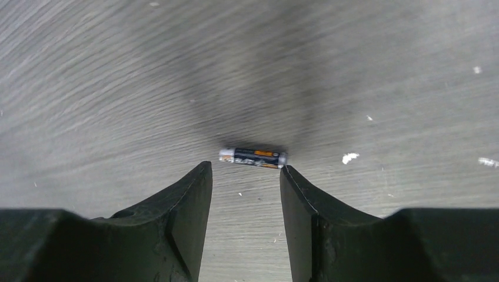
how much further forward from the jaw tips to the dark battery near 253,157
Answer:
Roughly 1.1 cm ahead of the tips.
